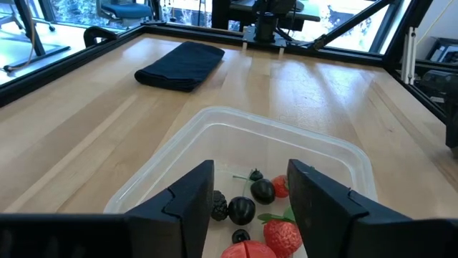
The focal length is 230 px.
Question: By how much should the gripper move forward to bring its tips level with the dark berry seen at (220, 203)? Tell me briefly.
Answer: About 0.09 metres.

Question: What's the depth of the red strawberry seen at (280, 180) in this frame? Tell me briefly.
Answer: The depth is 0.26 metres.

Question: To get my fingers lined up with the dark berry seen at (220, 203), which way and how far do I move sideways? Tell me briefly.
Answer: From here, 0.02 metres left.

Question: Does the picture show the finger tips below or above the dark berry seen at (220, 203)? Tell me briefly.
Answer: In the picture, the finger tips are above the dark berry seen at (220, 203).

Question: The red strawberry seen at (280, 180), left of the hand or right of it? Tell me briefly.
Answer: My answer: right.

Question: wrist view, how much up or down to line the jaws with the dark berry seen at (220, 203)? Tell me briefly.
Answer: Approximately 0.09 metres down.

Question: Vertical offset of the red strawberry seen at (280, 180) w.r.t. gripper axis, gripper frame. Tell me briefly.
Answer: The red strawberry seen at (280, 180) is 0.08 metres down.

